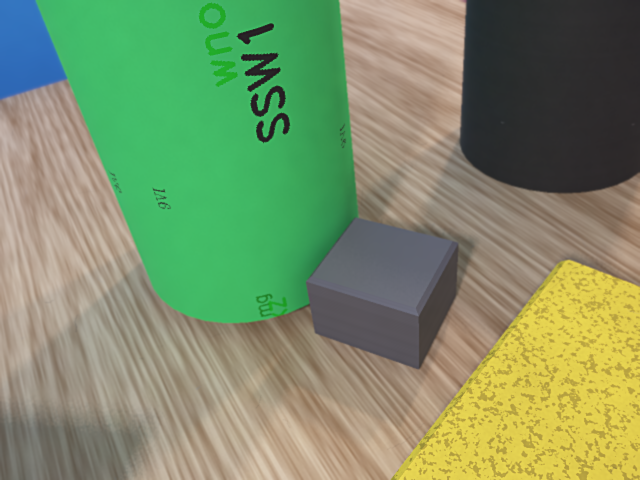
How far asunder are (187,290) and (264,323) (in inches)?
1.09

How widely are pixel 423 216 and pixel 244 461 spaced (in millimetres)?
113

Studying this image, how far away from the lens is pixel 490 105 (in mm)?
221

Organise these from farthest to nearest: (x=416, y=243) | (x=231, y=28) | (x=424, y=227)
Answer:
1. (x=424, y=227)
2. (x=416, y=243)
3. (x=231, y=28)

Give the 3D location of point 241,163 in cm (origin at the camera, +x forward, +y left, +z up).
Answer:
(15.0, 2.0, 1.9)

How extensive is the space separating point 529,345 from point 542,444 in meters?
0.026

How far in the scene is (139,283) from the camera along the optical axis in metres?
0.214

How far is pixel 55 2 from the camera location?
13.1 centimetres

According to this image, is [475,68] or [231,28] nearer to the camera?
[231,28]

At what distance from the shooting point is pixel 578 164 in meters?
0.218

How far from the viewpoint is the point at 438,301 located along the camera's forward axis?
0.562 feet

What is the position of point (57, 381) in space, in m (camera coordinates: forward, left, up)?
(0.184, 0.081, -0.044)

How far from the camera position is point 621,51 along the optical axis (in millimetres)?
190

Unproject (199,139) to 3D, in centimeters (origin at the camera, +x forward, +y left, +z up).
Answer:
(14.4, 2.9, 2.4)

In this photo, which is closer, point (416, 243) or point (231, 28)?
point (231, 28)

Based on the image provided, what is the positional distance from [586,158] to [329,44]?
0.115 meters

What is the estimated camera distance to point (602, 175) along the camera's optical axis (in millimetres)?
221

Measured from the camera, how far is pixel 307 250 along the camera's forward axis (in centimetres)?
17.6

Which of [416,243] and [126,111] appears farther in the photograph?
[416,243]

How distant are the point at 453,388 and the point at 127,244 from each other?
0.446 ft

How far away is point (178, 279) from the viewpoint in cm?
17.9

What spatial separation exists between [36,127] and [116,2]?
0.224m

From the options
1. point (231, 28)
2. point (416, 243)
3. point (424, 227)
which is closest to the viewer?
point (231, 28)
